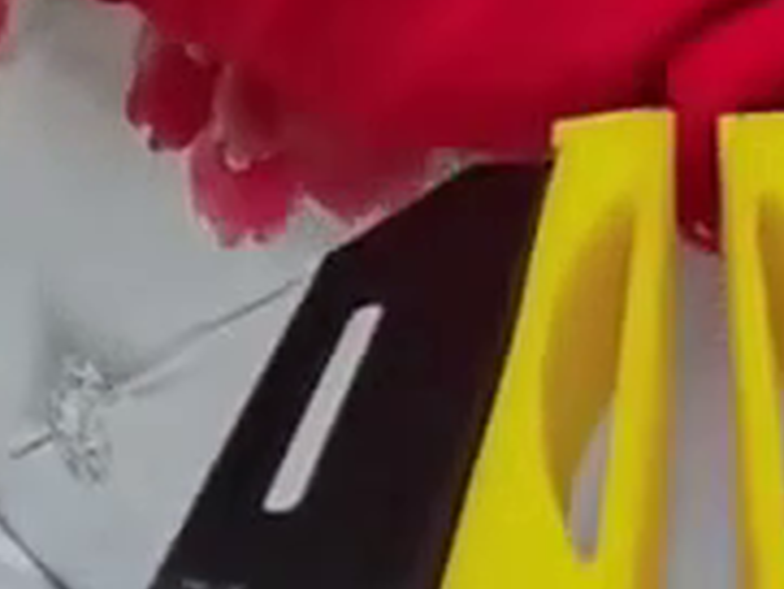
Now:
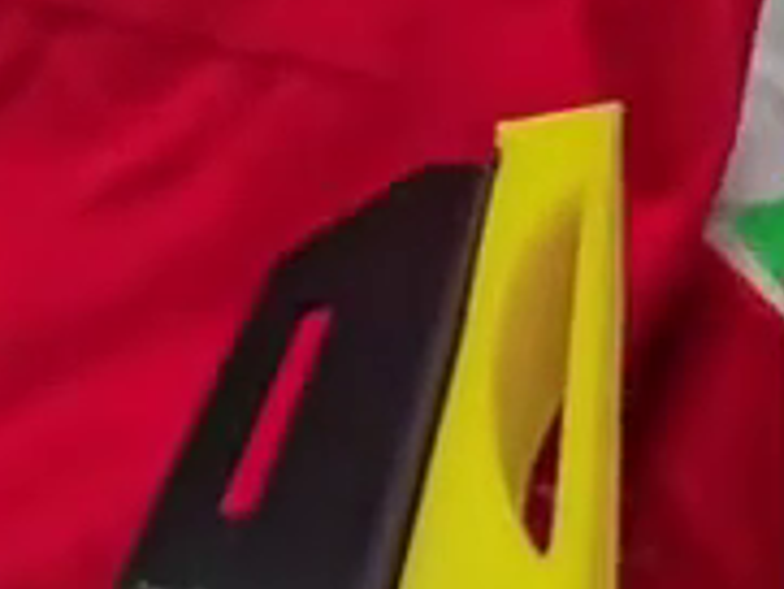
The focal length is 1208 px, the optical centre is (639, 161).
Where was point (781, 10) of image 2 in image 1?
out of view
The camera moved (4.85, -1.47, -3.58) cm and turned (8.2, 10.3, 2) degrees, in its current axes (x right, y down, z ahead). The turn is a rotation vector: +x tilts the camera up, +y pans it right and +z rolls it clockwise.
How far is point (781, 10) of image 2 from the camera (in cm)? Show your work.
In image 1: out of view, so can't triangulate
Depth: about 19.4 cm
